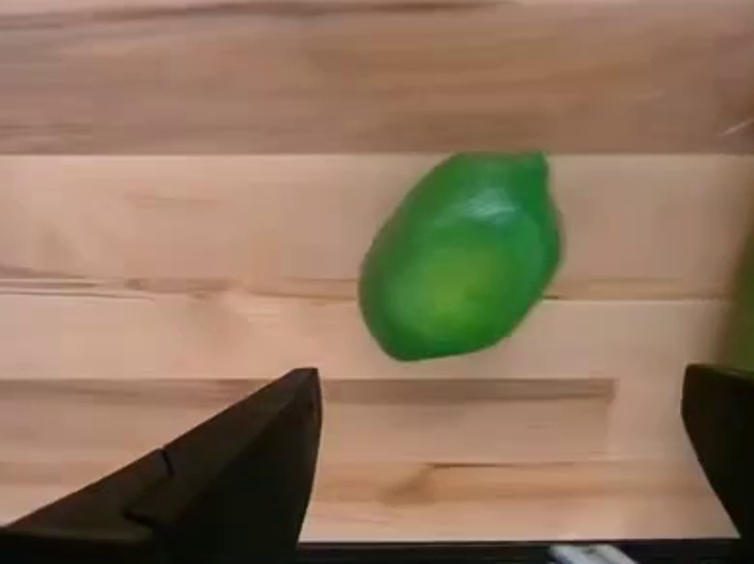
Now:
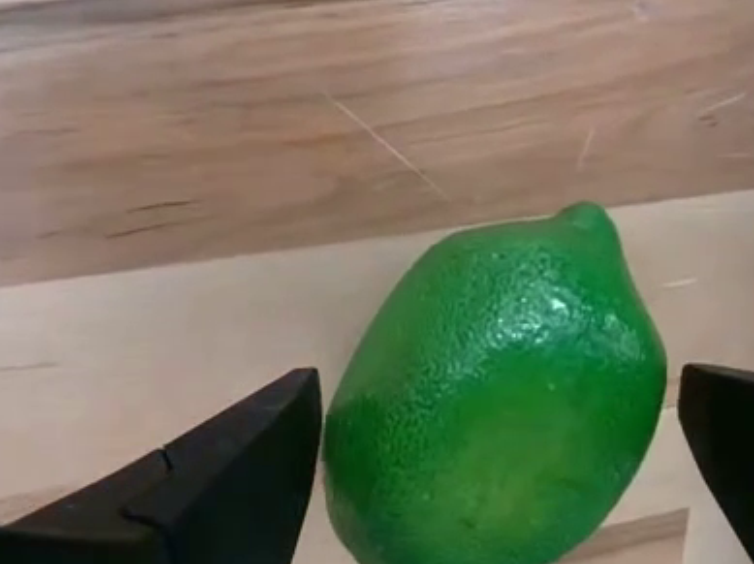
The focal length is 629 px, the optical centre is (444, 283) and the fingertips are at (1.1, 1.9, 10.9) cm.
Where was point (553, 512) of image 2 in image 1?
[476, 312]
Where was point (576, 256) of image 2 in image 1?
[515, 178]
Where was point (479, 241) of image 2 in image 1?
[466, 160]
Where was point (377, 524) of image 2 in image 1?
[377, 297]
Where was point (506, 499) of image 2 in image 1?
[449, 298]
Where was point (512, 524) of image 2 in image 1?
[452, 314]
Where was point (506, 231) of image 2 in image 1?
[482, 157]
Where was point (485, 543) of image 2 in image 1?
[436, 322]
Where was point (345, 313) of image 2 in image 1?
[393, 196]
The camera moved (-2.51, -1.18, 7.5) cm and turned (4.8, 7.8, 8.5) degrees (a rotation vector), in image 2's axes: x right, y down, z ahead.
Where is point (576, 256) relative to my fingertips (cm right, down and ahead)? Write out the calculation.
In image 1: (515, 178)
Lens distortion: small
With the camera's turn undone = (515, 178) rotated by (-4.8, -7.8, -8.5) degrees = (417, 229)
Disparity in x = 417 - 576 = -159 px
Pixels from centre = 417 - 444 = -27 px
Depth = (focal length · move right - pixels from centre · move ahead) / disparity = (629 · (-2.51) - (-27) · 7.5) / (-159) = (-1578.79 - (-202.5)) / (-159) = -1376.29 / (-159) = 8.7 cm
Right of the camera = (x - centre x) · depth / focal length = (576 - 444) · 8.7 / 629 = 1.8 cm
Down from the camera = (y - centre y) · depth / focal length = (256 - 283) · 8.7 / 629 = -0.4 cm
Offset = (right, down, depth) - fingertips = (1.8, -0.4, 8.7) - (1.1, 1.9, 10.9) = (0.7, -2.3, -2.2) cm
Between the fingers? no
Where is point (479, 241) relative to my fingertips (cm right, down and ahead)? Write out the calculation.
In image 1: (466, 160)
Lens distortion: small
With the camera's turn undone = (466, 160) rotated by (-4.8, -7.8, -8.5) degrees = (366, 218)
Disparity in x = 366 - 479 = -113 px
Pixels from centre = 366 - 444 = -78 px
Depth = (focal length · move right - pixels from centre · move ahead) / disparity = (629 · (-2.51) - (-78) · 7.5) / (-113) = (-1578.79 - (-585)) / (-113) = -993.79 / (-113) = 8.8 cm
Right of the camera = (x - centre x) · depth / focal length = (479 - 444) · 8.8 / 629 = 0.5 cm
Down from the camera = (y - centre y) · depth / focal length = (241 - 283) · 8.8 / 629 = -0.6 cm
Offset = (right, down, depth) - fingertips = (0.5, -0.6, 8.8) - (1.1, 1.9, 10.9) = (-0.6, -2.5, -2.1) cm
Between the fingers? no
